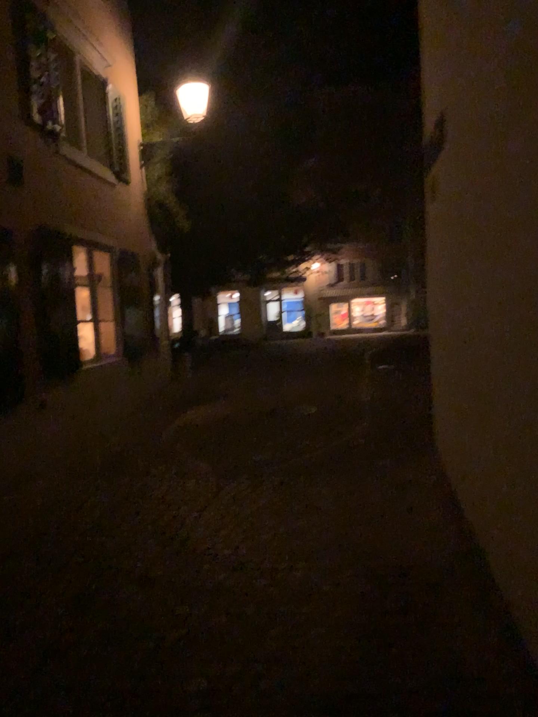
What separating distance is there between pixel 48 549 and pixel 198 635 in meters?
1.48

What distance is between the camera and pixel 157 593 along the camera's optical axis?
315 cm

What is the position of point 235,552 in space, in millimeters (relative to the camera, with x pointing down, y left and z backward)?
(1203, 194, -3586)

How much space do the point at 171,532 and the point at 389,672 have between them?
194 cm

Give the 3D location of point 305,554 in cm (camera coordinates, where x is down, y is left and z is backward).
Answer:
(118, -22, -346)

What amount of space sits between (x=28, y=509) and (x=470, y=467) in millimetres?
3145

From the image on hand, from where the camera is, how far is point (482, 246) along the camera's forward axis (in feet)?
9.43

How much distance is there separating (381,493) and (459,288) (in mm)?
1649

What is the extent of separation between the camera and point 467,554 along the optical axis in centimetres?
325

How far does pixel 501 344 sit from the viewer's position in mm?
2479

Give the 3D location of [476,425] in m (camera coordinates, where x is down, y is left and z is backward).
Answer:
(0.41, -1.13, -3.26)

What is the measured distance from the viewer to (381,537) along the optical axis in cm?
359

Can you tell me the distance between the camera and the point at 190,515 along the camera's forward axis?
425cm

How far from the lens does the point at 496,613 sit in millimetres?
2703

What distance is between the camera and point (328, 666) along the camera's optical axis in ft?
8.01

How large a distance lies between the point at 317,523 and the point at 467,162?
7.75ft

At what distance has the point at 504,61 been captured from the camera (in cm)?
231
